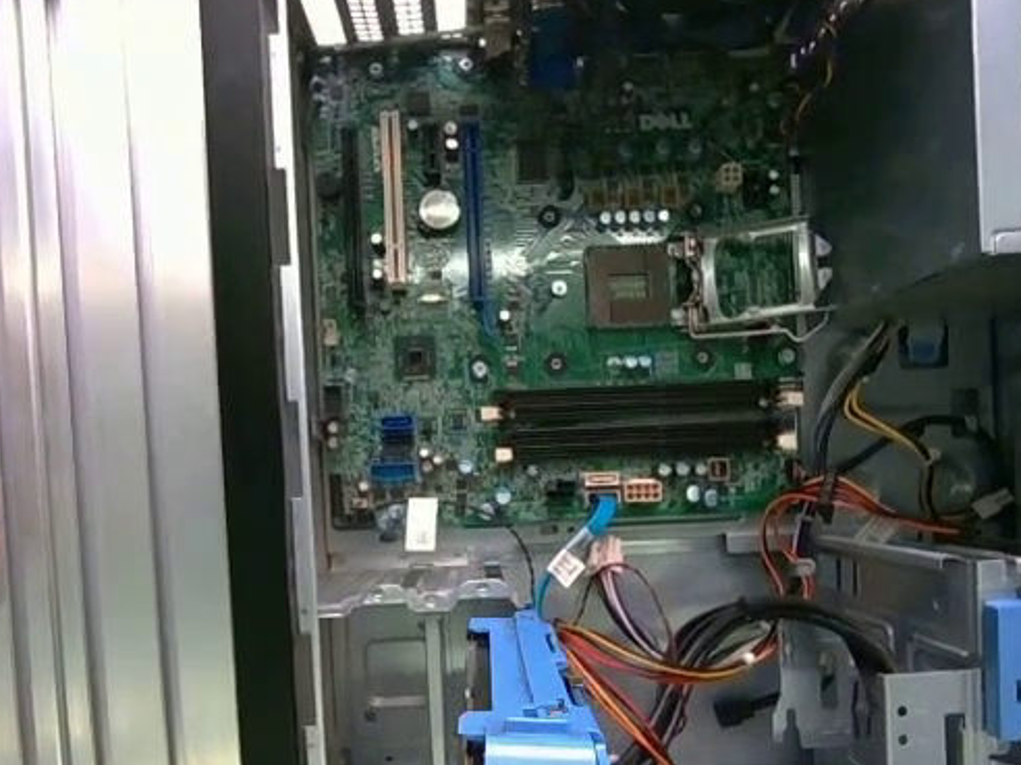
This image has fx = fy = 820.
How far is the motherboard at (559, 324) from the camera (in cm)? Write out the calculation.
Actual span ~ 22.8 cm
Edges: (549, 63), (568, 519)
Apparent span = sqrt((568 - 549)**2 + (519 - 63)**2) = 456 px
Distance = focal length * actual span / apparent span = 820 * 22.8 / 456 = 41.0 cm
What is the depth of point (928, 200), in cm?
30.8
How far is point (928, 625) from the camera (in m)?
0.31
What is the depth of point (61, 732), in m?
0.44
